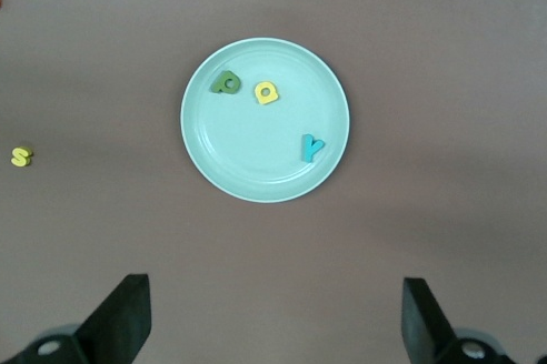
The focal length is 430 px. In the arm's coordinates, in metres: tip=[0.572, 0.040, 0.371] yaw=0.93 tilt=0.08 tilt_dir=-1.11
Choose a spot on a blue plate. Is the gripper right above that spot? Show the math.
Blue plate: at (245, 144)
Going straight down, the gripper lands at: (307, 123)
Offset right in the image ~ -0.077 m
Offset up in the image ~ -0.027 m
Image right, in the arm's axes = (cos(yaw), sin(yaw)) = (cos(0.93), sin(0.93)) = (0.598, 0.802)
Image up, in the arm's axes = (-sin(yaw), cos(yaw)) = (-0.802, 0.598)
Move = offset right * image right + offset up * image up = -0.077 * (0.598, 0.802) + (-0.027) * (-0.802, 0.598) = (-0.024, -0.078) m
Goal = tip + move = (0.572, 0.040) + (-0.024, -0.078) = (0.548, -0.038) m
Length of the move = sqrt((-0.024)**2 + (-0.078)**2) = 0.082 m
Lined up (within 0.02 m)? 0.082 >= 0.02, so no
